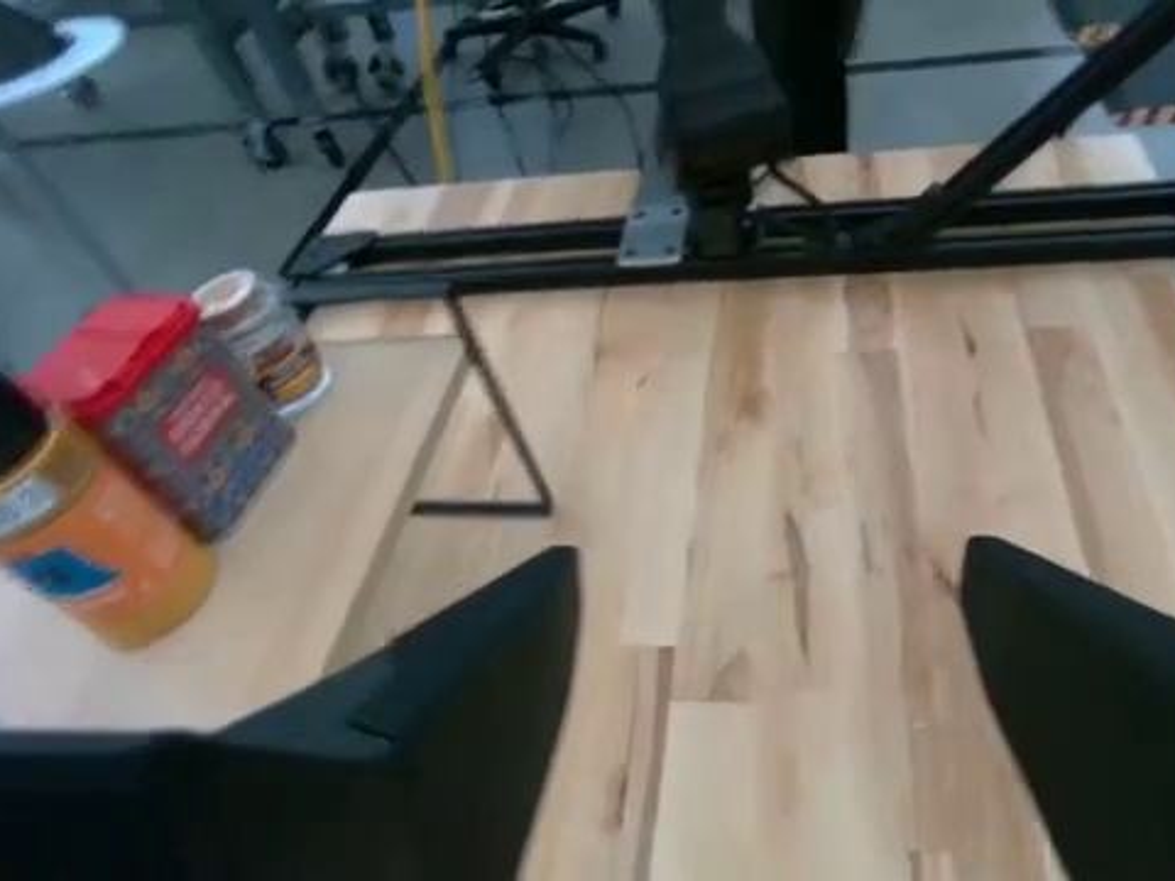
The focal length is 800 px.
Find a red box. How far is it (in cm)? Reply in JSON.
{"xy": [172, 402], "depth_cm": 29.9}
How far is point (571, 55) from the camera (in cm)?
285.3
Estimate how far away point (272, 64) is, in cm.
233.6
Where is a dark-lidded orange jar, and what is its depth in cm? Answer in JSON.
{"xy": [50, 529], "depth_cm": 25.2}
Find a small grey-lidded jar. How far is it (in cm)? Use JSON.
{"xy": [263, 341], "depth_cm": 34.9}
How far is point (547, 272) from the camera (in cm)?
66.4
